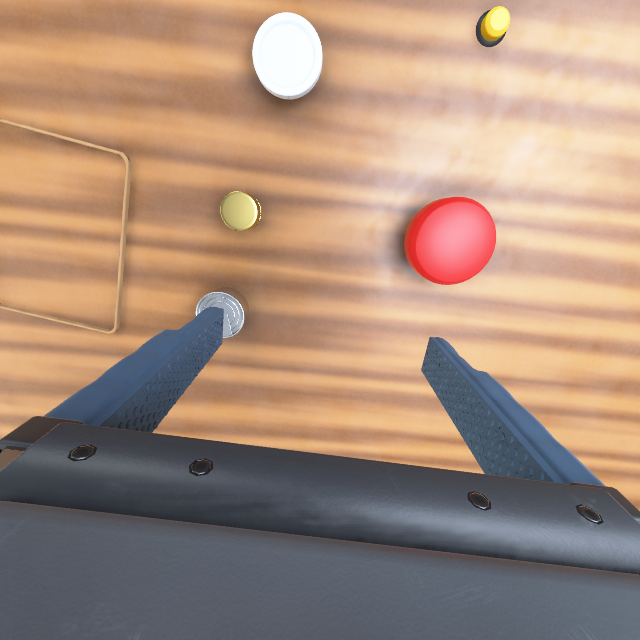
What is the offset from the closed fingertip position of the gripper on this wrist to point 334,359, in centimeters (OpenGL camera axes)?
(1.3, -3.1, -15.1)

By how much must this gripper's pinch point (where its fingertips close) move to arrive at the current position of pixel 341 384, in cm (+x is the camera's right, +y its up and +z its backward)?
(2.1, -6.0, -16.0)

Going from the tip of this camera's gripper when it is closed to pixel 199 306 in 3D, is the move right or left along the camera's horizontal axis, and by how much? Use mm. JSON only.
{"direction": "left", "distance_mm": 121}

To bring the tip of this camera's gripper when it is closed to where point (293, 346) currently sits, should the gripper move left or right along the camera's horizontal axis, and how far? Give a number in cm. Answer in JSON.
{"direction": "left", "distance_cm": 3.2}

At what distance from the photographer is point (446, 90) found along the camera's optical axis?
28.1 cm

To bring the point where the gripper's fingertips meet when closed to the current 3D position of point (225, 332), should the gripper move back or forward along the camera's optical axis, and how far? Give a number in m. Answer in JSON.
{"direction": "forward", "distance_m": 0.117}

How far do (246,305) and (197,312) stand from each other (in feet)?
0.155

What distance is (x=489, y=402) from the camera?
134mm

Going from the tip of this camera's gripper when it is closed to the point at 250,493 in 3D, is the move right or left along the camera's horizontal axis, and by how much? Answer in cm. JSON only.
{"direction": "left", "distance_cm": 1.7}

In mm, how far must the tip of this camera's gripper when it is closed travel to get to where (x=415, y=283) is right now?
164

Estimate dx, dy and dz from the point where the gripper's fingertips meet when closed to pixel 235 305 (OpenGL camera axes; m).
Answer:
(-0.085, 0.027, -0.110)

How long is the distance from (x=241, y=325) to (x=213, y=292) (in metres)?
0.041

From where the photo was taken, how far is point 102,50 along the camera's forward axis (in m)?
0.274

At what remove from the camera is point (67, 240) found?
1.055 feet

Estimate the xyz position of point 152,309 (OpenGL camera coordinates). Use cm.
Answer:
(-17.5, 1.1, -34.3)

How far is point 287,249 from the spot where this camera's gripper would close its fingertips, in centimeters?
14.6

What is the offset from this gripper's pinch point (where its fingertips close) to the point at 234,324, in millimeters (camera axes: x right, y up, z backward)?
(-88, 8, -117)

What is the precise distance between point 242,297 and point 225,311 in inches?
0.90

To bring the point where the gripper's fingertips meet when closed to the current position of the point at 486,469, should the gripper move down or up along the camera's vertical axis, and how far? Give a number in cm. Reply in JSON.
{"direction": "down", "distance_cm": 4.5}

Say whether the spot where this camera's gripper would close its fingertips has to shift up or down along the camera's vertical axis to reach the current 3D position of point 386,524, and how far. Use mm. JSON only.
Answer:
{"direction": "down", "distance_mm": 25}
